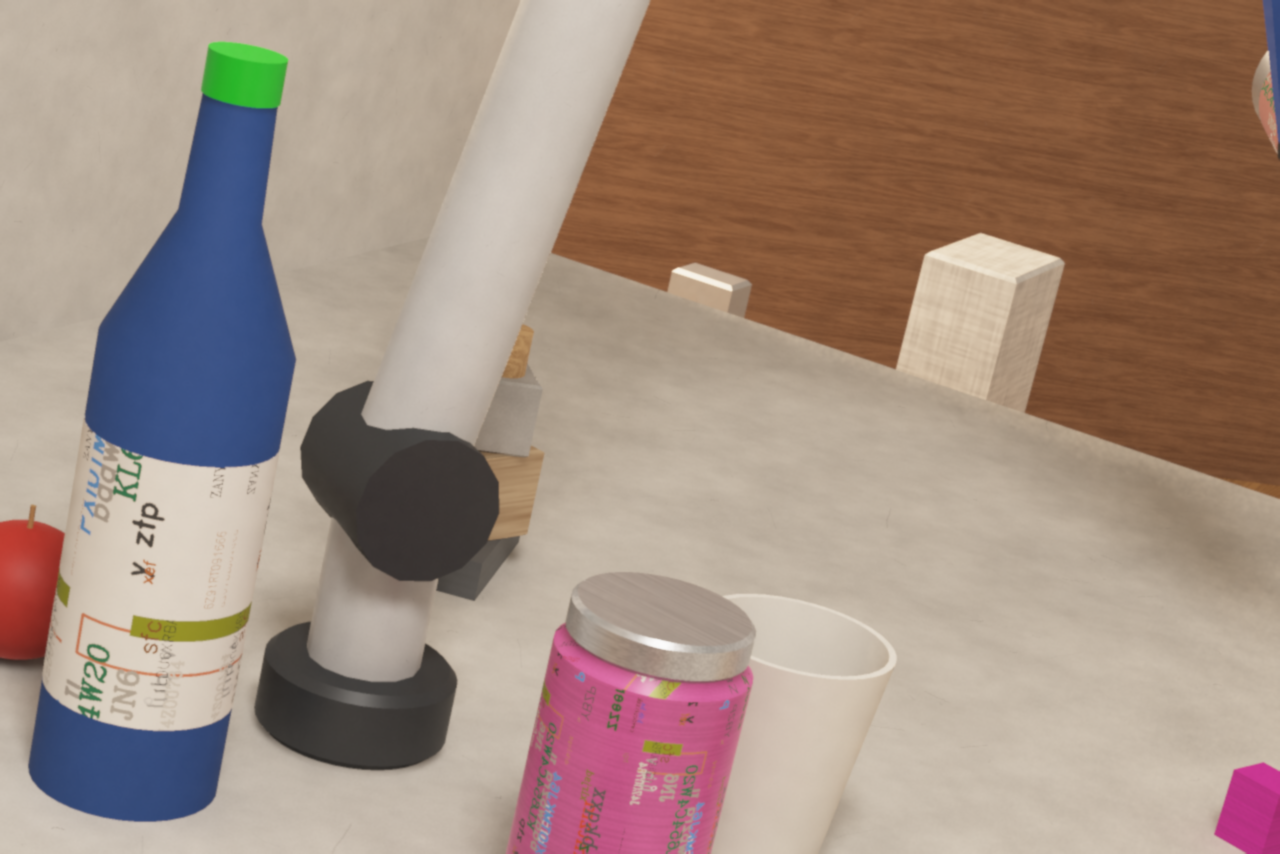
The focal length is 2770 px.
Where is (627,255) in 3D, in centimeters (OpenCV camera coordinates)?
(-2.0, -27.1, 437.8)

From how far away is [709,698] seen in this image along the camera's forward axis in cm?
100.9

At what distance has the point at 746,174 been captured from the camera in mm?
4377

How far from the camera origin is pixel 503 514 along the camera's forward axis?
1405 millimetres

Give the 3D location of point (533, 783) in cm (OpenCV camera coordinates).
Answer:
(-4.0, 13.3, 103.6)

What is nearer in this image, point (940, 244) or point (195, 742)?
point (195, 742)

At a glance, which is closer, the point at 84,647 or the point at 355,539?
the point at 84,647

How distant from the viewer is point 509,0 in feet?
6.66

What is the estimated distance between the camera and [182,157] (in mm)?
1710

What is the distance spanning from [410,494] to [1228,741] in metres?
0.50

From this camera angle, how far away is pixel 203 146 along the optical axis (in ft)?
3.38

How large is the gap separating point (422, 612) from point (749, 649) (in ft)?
0.67

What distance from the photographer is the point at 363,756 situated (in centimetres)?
116.6

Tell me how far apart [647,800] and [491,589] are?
0.40 meters

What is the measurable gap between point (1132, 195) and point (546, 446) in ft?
10.04

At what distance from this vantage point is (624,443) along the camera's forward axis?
1671 mm

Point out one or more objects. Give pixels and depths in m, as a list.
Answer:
- cup (799, 724): 1.115 m

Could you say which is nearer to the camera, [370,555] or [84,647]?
[84,647]
